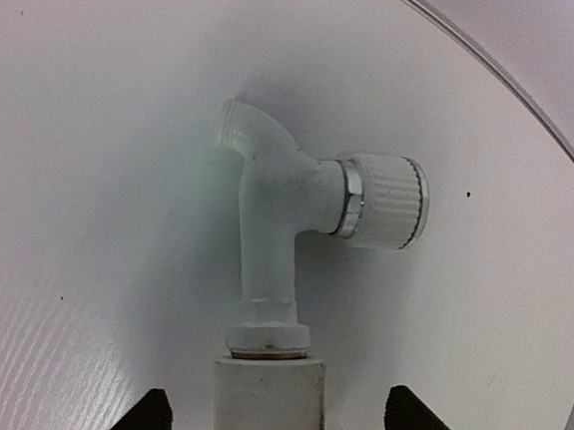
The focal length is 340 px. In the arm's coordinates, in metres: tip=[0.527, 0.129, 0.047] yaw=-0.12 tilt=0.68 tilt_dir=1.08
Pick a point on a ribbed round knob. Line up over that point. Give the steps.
Ribbed round knob: at (391, 212)
Going straight down, the gripper lands at: (286, 403)
Gap right in the picture: about 0.042 m
Gap up in the picture: about 0.061 m
Picture right, in the arm's axes = (cos(yaw), sin(yaw)) = (cos(-0.12), sin(-0.12)) = (0.993, -0.120)
Picture up, in the arm's axes = (-sin(yaw), cos(yaw)) = (0.120, 0.993)
Move = gap right * picture right + gap up * picture up = 0.042 * (0.993, -0.120) + 0.061 * (0.120, 0.993) = (0.049, 0.056) m
Goal = tip + move = (0.527, 0.129) + (0.049, 0.056) = (0.576, 0.185) m
Length of the move = sqrt(0.049^2 + 0.056^2) = 0.074 m
Lined up to begin with (within 0.02 m)? 0.074 >= 0.02, so no
